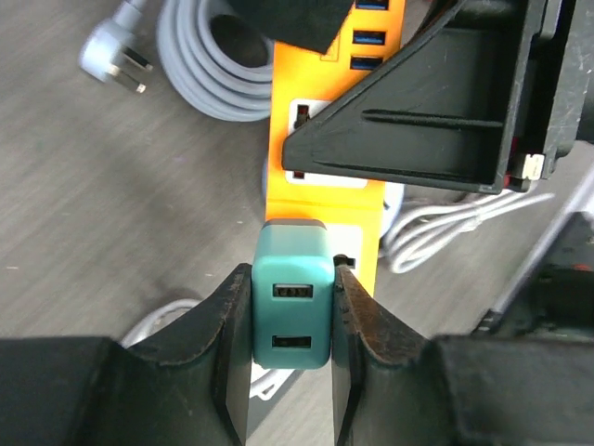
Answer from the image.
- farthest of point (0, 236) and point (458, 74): Point (0, 236).
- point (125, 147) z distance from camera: 10.7 in.
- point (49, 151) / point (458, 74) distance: 9.6 in.
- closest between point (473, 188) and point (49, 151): Point (473, 188).
